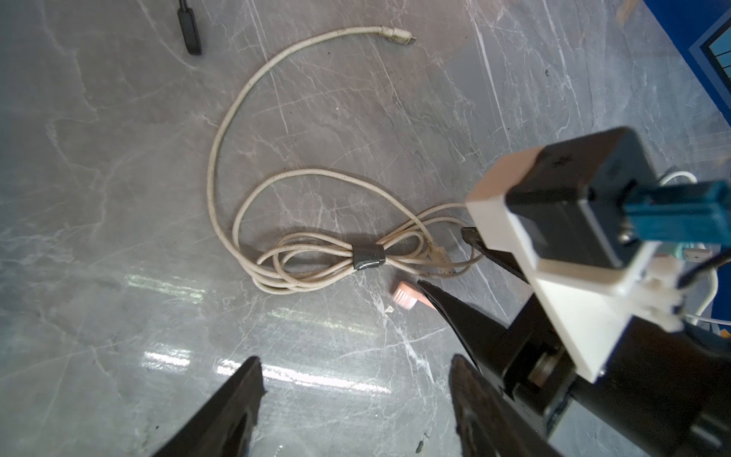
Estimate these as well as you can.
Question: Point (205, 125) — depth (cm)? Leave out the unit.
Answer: 16.6

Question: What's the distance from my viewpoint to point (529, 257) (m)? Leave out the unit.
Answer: 0.095

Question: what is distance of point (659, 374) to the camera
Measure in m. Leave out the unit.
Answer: 0.106

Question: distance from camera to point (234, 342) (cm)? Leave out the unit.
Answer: 17.5

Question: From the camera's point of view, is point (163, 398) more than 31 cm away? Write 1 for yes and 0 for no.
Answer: 0

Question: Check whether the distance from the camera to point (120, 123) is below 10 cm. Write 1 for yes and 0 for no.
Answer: 0

